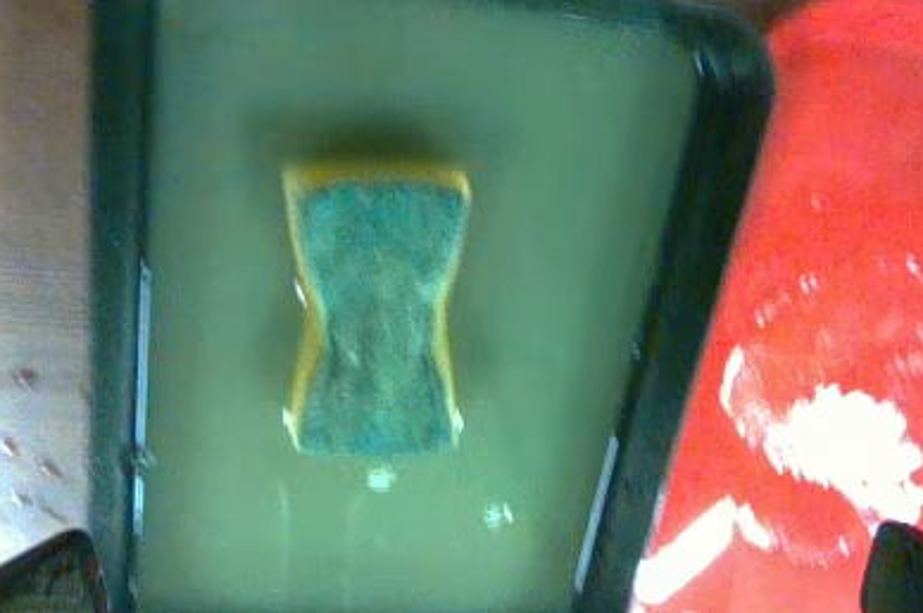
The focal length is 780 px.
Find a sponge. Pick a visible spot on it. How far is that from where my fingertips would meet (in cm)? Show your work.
Where the fingertips would meet: at (482, 568), depth ≈ 9.5 cm
Sponge: at (374, 215), depth ≈ 23.2 cm
Forward = object depth − fingertip depth = 23.2 − 9.5 = 13.7 cm
Right of the fingertips ≈ -3.4 cm
Down from the fingertips ≈ -5.8 cm
Straight-line distance = √(forward² + right² + down²) = √(13.7² + (-3.4)² + (-5.8)²) = 15.3 cm
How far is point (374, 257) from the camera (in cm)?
23.7
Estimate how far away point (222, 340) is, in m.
0.262
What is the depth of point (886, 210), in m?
0.290
